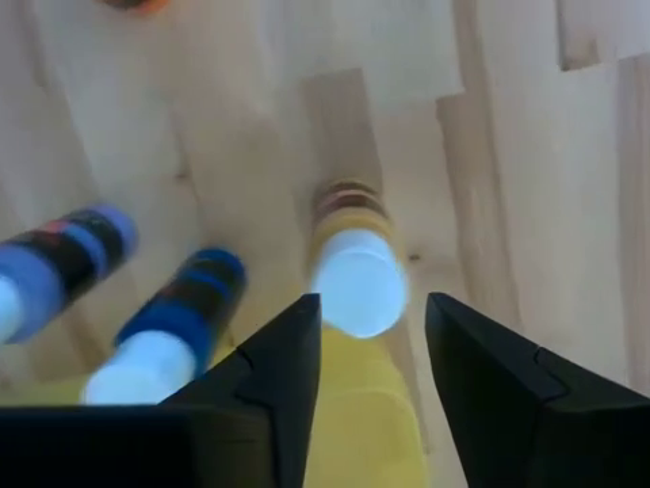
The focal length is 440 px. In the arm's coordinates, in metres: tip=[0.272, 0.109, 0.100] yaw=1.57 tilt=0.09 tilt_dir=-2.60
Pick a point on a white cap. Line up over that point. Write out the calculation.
White cap: at (358, 282)
Spot straight below the gripper: (382, 297)
Error right in the picture ≈ -0.007 m
Error up in the picture ≈ 0.004 m
Picture right, in the arm's axes = (cos(yaw), sin(yaw)) = (cos(1.57), sin(1.57)) = (0.001, 1.000)
Picture up, in the arm's axes = (-sin(yaw), cos(yaw)) = (-1.000, 0.001)
Move = error right × picture right + error up × picture up = -0.007 × (0.001, 1.000) + 0.004 × (-1.000, 0.001) = (-0.004, -0.007) m
Goal = tip + move = (0.272, 0.109) + (-0.004, -0.007) = (0.268, 0.102) m
Distance to move = √((-0.004)² + (-0.007)²) = 0.008 m
Lined up before the move (within 0.02 m)? 0.008 < 0.02, so yes
